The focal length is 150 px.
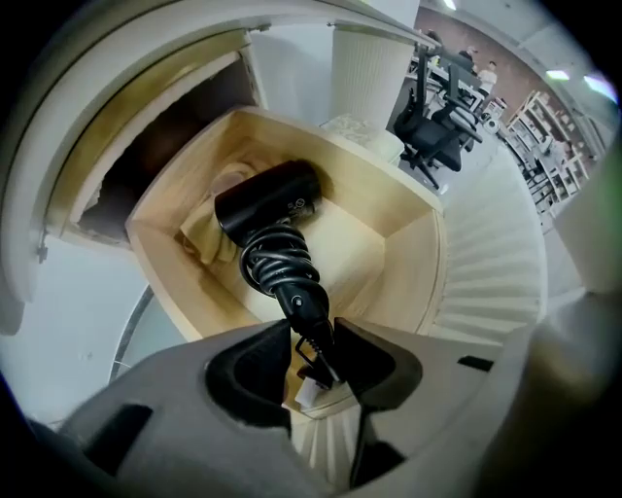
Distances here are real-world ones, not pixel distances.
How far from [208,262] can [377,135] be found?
23.06 inches

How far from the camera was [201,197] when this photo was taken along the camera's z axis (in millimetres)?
198

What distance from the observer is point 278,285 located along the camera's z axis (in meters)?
0.104

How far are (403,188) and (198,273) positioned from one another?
27.1 centimetres

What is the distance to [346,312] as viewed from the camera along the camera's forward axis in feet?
0.626

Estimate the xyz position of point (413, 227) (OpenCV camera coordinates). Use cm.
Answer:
(12.2, -2.5, 15.3)

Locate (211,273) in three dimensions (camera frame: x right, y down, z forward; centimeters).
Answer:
(-15.2, 4.0, 19.7)

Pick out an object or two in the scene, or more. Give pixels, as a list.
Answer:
- open pale wooden drawer (408,242)

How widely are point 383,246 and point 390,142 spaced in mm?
427

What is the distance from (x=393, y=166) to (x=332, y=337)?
6.47 inches

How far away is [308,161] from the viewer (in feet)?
0.583

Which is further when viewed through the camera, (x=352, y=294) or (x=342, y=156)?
(x=352, y=294)

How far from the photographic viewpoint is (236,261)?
20.4 centimetres

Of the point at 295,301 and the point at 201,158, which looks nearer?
the point at 295,301

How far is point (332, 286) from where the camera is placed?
199 millimetres

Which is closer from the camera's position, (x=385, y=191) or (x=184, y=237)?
(x=385, y=191)

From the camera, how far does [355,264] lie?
8.08 inches

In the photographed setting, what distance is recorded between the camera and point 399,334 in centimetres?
6.2
